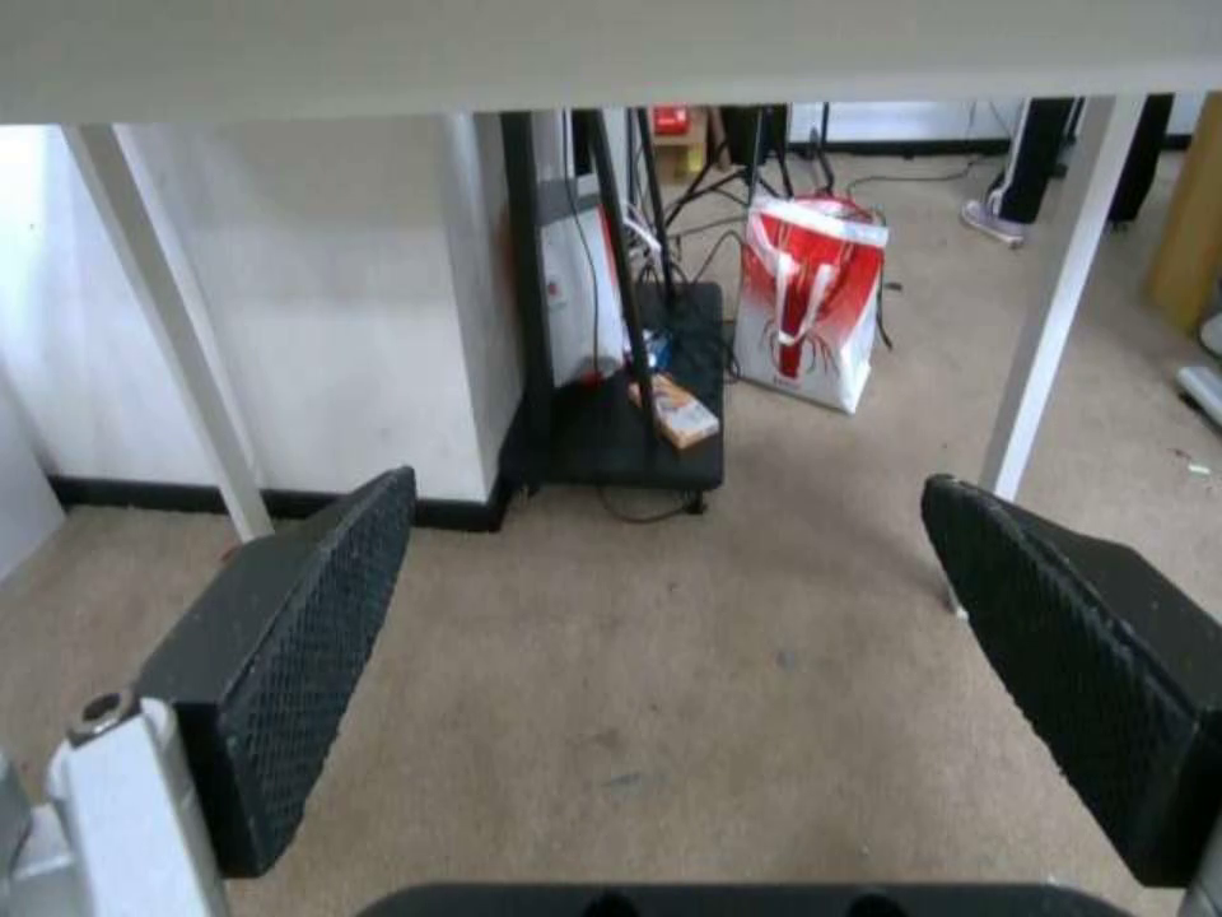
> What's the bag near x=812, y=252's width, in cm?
Somewhere near 27.3 cm.
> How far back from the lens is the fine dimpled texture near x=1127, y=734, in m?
0.074 m, roughly.
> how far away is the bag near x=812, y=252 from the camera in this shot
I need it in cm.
Depth: 124.1 cm.
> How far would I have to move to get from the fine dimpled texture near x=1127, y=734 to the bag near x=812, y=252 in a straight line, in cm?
Close to 126.5 cm.
